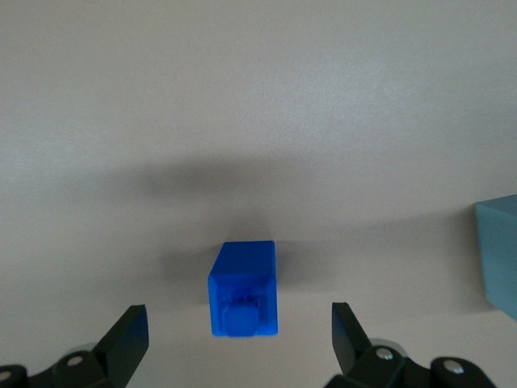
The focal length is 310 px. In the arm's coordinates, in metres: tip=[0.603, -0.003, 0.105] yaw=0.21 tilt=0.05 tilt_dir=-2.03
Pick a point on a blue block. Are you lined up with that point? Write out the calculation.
Blue block: at (243, 274)
Where the gripper would land: (250, 263)
Error right in the picture ≈ -0.004 m
Error up in the picture ≈ -0.004 m
Picture right, in the arm's axes = (cos(yaw), sin(yaw)) = (cos(0.21), sin(0.21)) = (0.978, 0.208)
Picture up, in the arm's axes = (-sin(yaw), cos(yaw)) = (-0.208, 0.978)
Move = error right · picture right + error up · picture up = -0.004 · (0.978, 0.208) + (-0.004) · (-0.208, 0.978) = (-0.003, -0.005) m
Target = tip + move = (0.603, -0.003) + (-0.003, -0.005) = (0.600, -0.008) m
Distance to move = √((-0.003)² + (-0.005)²) = 0.006 m
Lined up (within 0.02 m)? 0.006 < 0.02, so yes
